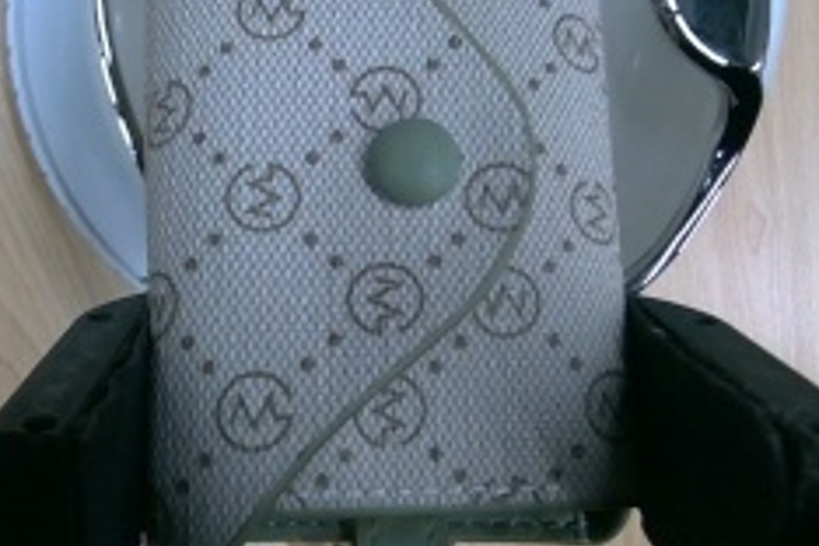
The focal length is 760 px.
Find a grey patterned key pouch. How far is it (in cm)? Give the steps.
Position in the image: (390, 278)
Edge pixels: (153, 242), (615, 238)
Apparent size = √((615 − 153)² + (242 − 238)²) = 462 px
Physical size ≈ 5.3 cm
Distance = focal length × physical size ÷ apparent size = 760 × 5.3 ÷ 462 = 8.7 cm
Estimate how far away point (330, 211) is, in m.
0.085
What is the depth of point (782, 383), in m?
0.074
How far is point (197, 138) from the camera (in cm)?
8.6
